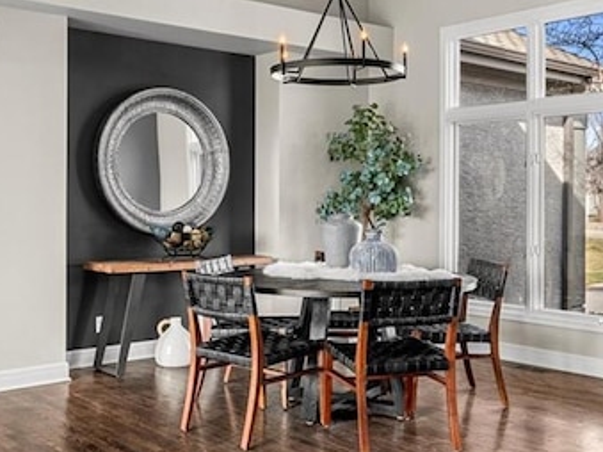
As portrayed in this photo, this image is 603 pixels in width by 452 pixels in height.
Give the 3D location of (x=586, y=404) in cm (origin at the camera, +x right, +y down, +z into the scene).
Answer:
(168, 105, 482)

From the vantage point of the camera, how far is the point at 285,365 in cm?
501

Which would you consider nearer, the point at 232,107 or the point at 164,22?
the point at 164,22

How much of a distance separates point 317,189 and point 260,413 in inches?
106

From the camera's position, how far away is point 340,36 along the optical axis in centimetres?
662

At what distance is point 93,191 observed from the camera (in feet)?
19.8

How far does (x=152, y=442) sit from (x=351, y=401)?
4.00 feet

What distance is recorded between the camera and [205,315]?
424 centimetres

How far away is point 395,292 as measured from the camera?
12.6 feet

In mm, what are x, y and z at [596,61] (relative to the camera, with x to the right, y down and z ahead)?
(2052, -1143, 5576)

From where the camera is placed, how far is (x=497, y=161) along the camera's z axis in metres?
6.23

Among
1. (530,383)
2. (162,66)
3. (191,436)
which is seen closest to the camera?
(191,436)

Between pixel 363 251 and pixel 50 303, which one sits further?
pixel 50 303

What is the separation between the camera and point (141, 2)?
18.0 ft

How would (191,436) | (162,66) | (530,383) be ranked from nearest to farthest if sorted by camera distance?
(191,436)
(530,383)
(162,66)

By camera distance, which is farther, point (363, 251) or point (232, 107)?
point (232, 107)

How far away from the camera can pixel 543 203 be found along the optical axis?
19.4 ft

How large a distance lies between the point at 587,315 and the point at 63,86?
3.93 metres

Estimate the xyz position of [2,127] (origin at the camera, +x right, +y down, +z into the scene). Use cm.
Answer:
(-191, -63, 523)

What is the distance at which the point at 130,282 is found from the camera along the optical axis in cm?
600

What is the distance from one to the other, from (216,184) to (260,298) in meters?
1.00

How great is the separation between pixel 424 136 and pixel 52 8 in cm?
306

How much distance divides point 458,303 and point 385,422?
0.88m
